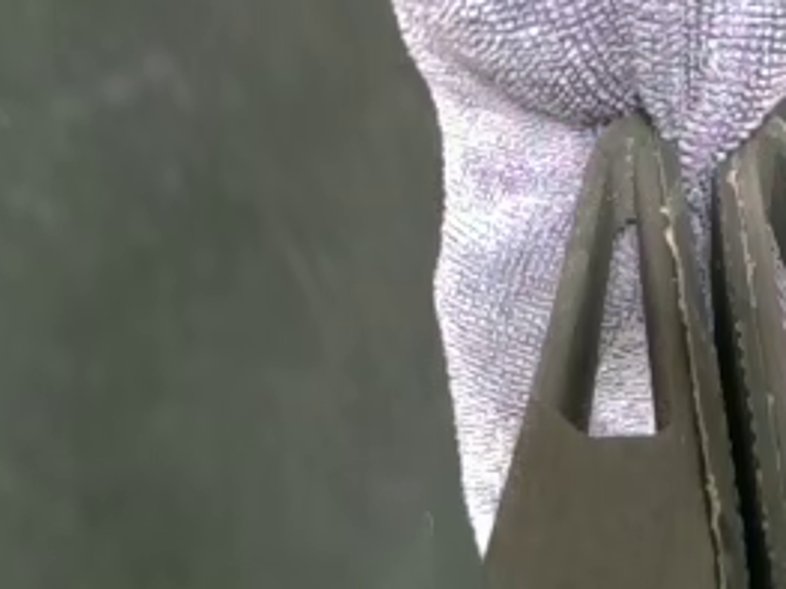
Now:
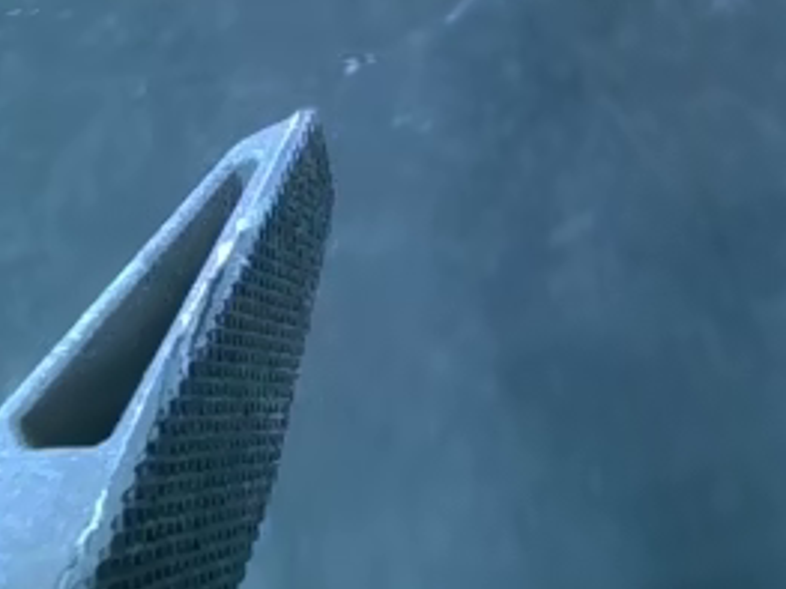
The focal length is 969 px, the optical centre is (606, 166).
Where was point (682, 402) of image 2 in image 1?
[268, 568]
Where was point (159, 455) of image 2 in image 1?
on the gripper
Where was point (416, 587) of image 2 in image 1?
out of view
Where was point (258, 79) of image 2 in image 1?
out of view
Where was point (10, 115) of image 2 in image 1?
out of view
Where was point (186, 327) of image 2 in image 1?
on the gripper
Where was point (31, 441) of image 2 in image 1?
on the gripper
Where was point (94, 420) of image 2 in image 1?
on the gripper
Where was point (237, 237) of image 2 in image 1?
on the gripper
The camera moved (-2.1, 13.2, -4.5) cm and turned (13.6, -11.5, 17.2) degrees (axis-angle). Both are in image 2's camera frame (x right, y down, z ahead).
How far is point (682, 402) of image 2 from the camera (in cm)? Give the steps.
Match in image 1: (268, 568)
Lens distortion: small
Without the rotation = (268, 568) rotated by (-13.6, 11.5, -17.2) degrees = (621, 914)
Parallax in y = 914 − 402 = 512 px
Pixels from centre = 914 − 166 = 748 px
Depth = (focal length × move down − pixels from centre × move ahead) / parallax = (969 × 13.2 − 748 × (-4.5)) / 512 = (12790.8 − (-3366)) / 512 = 16156.8 / 512 = 31.6 cm
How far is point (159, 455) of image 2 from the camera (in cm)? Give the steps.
Match in image 1: it moves with the camera, so can't triangulate
Estimated depth ≈ 7.9 cm
